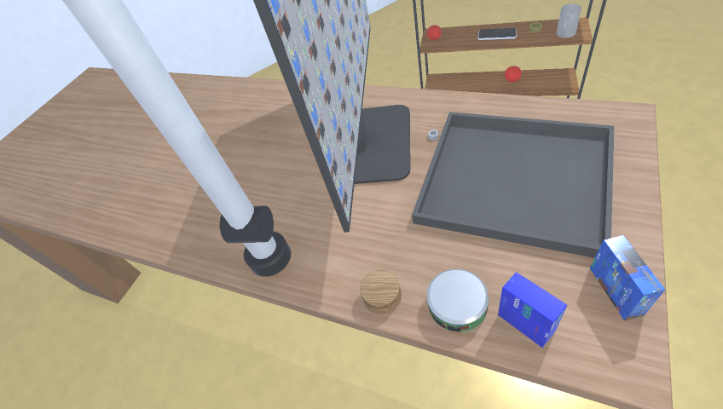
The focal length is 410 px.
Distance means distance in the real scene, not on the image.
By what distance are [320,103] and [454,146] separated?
38.8 centimetres

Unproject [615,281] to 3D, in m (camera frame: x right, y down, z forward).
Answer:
(0.334, 0.102, 0.535)

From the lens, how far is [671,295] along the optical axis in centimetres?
143.4

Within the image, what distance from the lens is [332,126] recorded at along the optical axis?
1.747 ft

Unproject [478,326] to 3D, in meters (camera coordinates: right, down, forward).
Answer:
(0.165, 0.172, 0.572)

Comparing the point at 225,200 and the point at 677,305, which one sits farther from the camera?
the point at 677,305

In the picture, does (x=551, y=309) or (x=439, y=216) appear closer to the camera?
(x=551, y=309)

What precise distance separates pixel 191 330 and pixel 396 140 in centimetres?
135.7

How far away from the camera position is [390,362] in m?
1.47

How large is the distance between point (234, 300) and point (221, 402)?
413 millimetres

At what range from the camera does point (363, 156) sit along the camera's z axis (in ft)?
2.68

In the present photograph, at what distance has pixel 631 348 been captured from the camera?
20.38 inches

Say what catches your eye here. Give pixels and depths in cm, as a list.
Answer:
- monitor (334, 93): 55.8 cm
- cylinder (381, 291): 60.0 cm
- tray (522, 181): 71.0 cm
- can (458, 300): 56.5 cm

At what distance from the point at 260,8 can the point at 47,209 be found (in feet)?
2.85

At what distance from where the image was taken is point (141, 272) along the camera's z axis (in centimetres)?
196.3

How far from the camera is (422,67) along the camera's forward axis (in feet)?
8.43

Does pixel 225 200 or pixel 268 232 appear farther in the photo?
pixel 268 232

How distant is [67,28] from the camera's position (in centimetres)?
219.4
